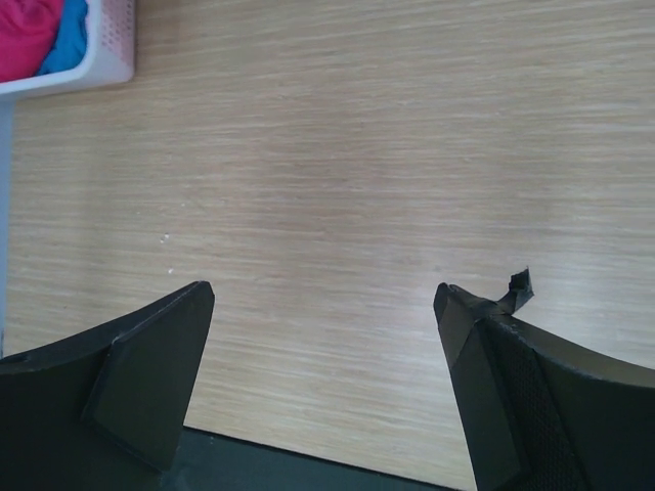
Is the spot at 51,29 or is the spot at 45,440 the farther one from the camera? Reply in plain English. -> The more distant is the spot at 51,29.
Is the spot at 485,463 or is the spot at 221,277 the farther one from the camera? Reply in plain English. -> The more distant is the spot at 221,277.
Is the spot at 457,204 or is the spot at 245,389 the farther one from the camera? Reply in plain English. -> The more distant is the spot at 245,389.
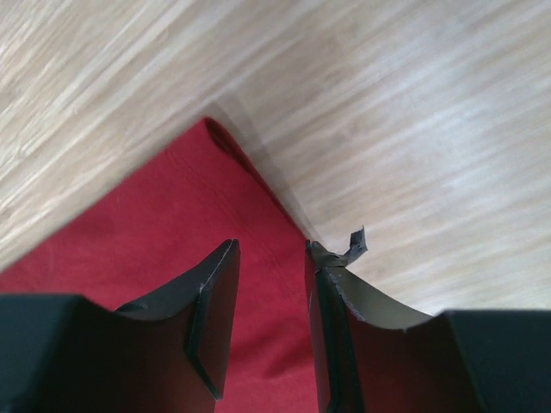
Is the spot at 225,308 or is the spot at 27,30 the farther one from the camera? Reply in plain English. -> The more distant is the spot at 27,30.
Is the spot at 302,331 or is the spot at 532,94 the farther one from the camera? Reply in plain English. -> The more distant is the spot at 302,331.
Is the spot at 337,329 or is the spot at 321,211 the farther one from the camera? Reply in plain English. -> The more distant is the spot at 321,211.
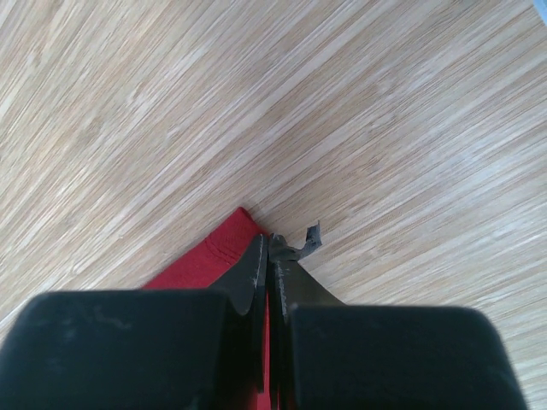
Is the spot at 471,183 or is the spot at 49,249 the farther one from the camera? Reply in plain English. -> The more distant is the spot at 49,249.
